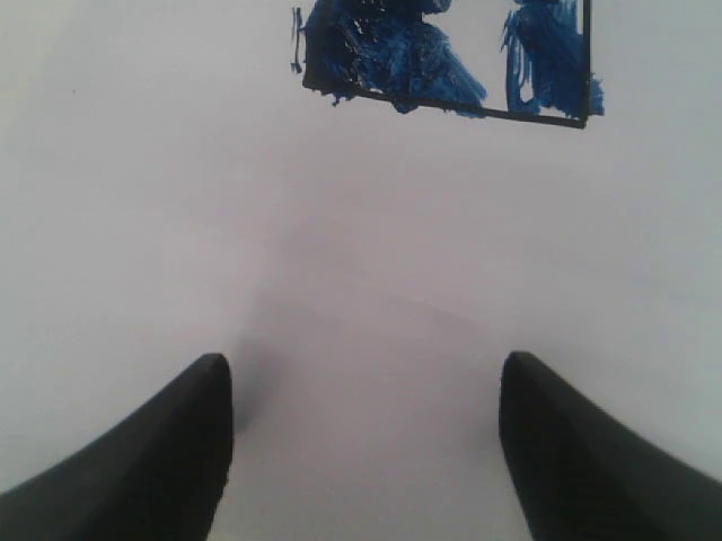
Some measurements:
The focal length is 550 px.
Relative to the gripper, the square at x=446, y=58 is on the right.
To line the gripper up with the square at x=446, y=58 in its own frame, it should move 2 centimeters right and 7 centimeters up.
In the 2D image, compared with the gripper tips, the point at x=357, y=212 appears higher.
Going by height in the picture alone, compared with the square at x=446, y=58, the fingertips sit lower.
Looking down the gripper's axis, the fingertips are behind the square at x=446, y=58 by 7 centimeters.
